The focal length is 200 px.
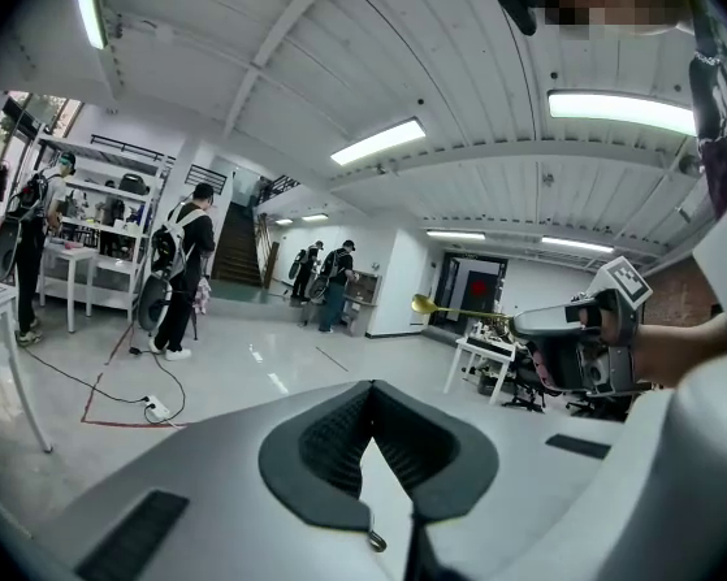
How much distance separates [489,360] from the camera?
2.887 m

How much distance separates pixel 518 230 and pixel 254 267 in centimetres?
590.4

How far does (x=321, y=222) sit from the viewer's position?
16.814 feet

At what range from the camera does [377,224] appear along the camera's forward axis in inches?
161.42

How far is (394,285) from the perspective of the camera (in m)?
4.097

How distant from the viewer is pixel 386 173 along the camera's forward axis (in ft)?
7.415

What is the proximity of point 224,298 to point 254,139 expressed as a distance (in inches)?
102.00

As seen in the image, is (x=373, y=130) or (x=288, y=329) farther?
(x=288, y=329)

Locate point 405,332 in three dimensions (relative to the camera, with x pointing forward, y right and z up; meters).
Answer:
(4.714, 1.020, -1.030)

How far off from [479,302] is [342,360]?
149.41 inches

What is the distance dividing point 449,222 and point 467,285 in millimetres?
1834

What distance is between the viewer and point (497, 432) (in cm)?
149.1

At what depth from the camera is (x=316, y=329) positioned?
363.0 cm

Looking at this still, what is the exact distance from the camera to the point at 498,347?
170.4 cm

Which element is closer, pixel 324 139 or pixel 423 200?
pixel 324 139

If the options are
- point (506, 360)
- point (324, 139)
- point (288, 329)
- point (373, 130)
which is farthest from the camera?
point (288, 329)

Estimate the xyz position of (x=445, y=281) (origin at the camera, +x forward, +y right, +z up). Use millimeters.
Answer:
(4825, 2112, 232)
